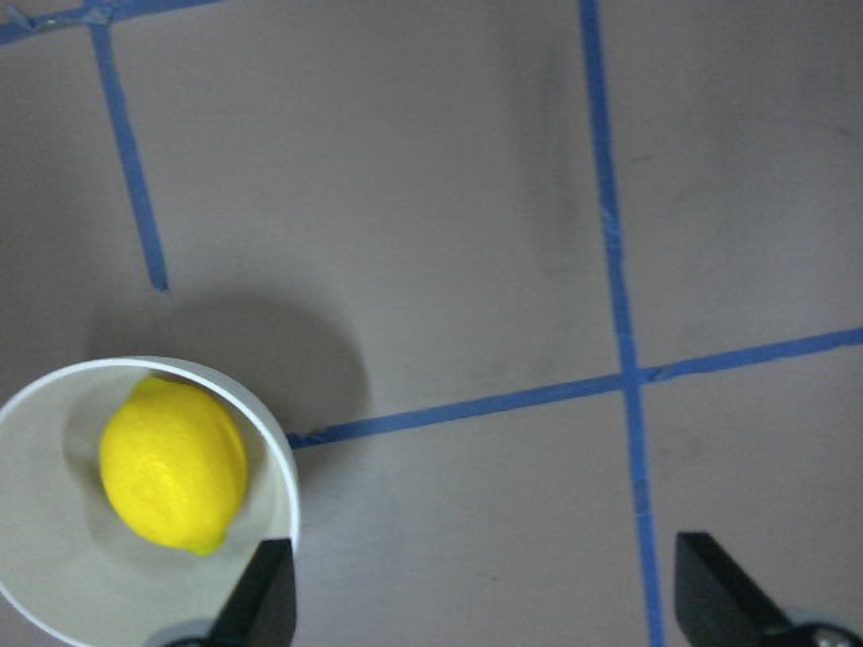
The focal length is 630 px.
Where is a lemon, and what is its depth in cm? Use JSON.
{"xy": [171, 454], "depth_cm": 29.4}
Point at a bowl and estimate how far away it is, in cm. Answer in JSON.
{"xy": [100, 587], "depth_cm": 32.7}
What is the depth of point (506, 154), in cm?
32.9
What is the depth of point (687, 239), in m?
0.34
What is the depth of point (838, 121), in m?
0.33
